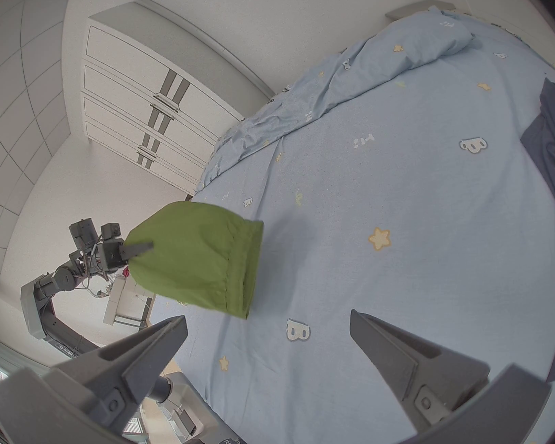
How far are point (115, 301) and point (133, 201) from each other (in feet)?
5.793

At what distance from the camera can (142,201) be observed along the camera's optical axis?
267.3cm

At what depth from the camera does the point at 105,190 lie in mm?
2252

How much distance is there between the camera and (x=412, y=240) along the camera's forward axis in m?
0.222

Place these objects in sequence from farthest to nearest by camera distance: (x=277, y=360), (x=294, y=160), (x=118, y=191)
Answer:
1. (x=118, y=191)
2. (x=294, y=160)
3. (x=277, y=360)

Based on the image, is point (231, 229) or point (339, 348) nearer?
point (339, 348)

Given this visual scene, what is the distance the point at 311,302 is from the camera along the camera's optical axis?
0.931ft

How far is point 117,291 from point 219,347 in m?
3.116

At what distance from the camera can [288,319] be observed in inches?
11.54

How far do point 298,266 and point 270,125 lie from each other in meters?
0.603

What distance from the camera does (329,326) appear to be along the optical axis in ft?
0.796

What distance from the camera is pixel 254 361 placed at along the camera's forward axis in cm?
29.1

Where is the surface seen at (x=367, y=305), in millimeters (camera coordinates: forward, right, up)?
(223, 130, -117)

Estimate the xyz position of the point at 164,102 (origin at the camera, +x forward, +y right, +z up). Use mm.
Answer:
(1088, -872, 966)

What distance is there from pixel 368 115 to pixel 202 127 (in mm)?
1362

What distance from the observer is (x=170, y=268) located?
27.7 centimetres

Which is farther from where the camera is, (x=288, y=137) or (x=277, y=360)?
(x=288, y=137)

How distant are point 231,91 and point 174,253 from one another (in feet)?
4.514

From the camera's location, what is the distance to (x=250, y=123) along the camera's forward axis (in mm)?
828

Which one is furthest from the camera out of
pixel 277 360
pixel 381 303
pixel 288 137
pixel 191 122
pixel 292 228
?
pixel 191 122

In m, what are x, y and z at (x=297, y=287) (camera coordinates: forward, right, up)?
(0.316, 0.038, -0.122)

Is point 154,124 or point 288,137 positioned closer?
point 288,137

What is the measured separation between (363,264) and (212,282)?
25.3 centimetres
